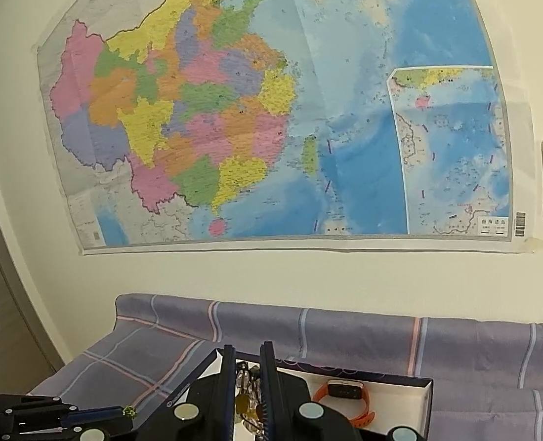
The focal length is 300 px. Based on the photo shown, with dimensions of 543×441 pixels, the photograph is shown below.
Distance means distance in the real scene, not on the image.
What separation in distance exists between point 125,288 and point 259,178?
47.8cm

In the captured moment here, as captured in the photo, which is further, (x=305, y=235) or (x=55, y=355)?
(x=55, y=355)

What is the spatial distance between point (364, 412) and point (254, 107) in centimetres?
37.8

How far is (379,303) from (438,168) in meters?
0.193

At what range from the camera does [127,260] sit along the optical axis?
0.618m

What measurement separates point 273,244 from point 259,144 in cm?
14.0

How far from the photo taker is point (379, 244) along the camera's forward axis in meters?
0.357

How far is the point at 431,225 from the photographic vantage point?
319mm

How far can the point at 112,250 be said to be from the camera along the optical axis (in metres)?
0.638

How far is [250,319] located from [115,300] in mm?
393

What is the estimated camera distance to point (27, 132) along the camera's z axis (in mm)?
701

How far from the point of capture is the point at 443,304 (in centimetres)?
33.5

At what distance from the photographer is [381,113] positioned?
1.016 feet

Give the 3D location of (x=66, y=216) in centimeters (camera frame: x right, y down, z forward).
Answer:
(-56.1, -3.7, 70.5)

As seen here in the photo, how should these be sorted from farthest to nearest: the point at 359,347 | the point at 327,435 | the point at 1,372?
the point at 1,372
the point at 359,347
the point at 327,435

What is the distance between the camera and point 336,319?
39.9 cm

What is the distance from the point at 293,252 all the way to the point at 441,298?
0.211m

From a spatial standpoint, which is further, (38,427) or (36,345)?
(36,345)

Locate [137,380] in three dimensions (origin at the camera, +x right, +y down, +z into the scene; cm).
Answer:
(-20.6, 24.0, 38.4)

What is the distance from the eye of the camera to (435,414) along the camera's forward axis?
0.243 metres

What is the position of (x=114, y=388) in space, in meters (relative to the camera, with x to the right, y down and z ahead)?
(-0.243, 0.251, 0.367)

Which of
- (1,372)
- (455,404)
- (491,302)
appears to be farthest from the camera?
(1,372)

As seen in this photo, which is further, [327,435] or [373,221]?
[373,221]
